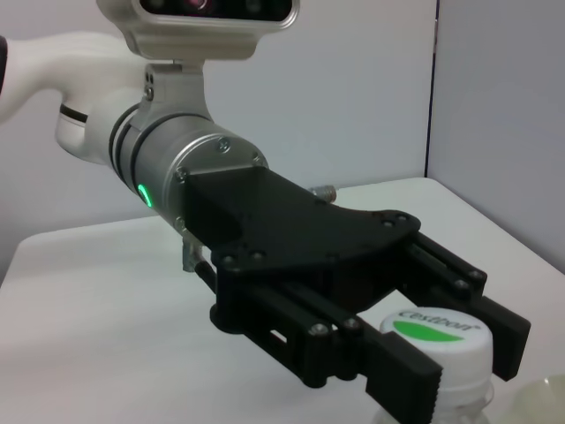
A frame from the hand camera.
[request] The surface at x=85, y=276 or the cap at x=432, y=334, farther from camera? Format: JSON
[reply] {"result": "surface at x=85, y=276"}
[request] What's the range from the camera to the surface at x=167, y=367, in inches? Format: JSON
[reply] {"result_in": 18.8}
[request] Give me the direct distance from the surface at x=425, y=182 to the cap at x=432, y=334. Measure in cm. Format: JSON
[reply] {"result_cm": 68.9}
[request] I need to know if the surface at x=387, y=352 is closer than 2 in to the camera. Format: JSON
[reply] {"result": false}
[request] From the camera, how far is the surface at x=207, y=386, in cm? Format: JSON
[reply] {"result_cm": 45.4}
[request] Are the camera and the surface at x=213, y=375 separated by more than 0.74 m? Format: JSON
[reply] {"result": false}
